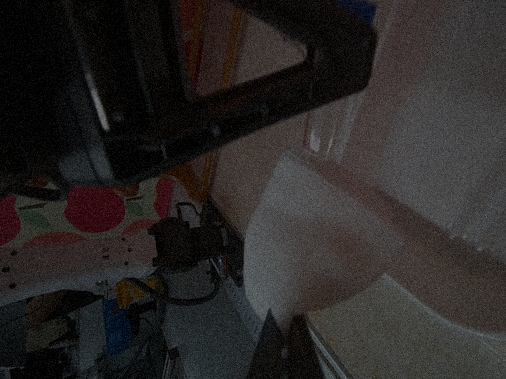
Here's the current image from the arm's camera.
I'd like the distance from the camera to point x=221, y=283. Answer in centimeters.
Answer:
Estimated at 53.7 cm.
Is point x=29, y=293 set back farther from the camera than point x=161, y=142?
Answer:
yes
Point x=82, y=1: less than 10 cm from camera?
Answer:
yes
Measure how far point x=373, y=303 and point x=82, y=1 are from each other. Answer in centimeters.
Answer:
Just about 30.6 cm.
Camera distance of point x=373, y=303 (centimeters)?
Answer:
Around 25.5 cm.
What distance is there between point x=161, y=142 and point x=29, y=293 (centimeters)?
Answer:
Just about 37.0 cm.
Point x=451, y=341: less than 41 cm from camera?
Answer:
yes
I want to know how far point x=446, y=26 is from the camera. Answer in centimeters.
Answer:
About 18.6 cm.
